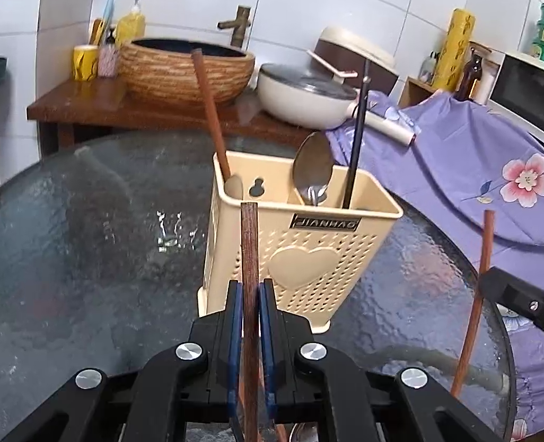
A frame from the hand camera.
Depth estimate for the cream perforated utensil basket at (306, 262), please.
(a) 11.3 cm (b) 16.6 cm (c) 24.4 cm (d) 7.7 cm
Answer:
c
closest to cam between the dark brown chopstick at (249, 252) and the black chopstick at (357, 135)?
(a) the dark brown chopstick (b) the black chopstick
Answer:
a
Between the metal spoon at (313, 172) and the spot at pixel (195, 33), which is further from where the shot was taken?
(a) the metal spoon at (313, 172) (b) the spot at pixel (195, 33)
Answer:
b
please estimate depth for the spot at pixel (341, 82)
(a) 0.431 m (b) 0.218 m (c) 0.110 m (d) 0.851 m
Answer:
d
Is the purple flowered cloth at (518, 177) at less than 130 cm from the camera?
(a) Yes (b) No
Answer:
a
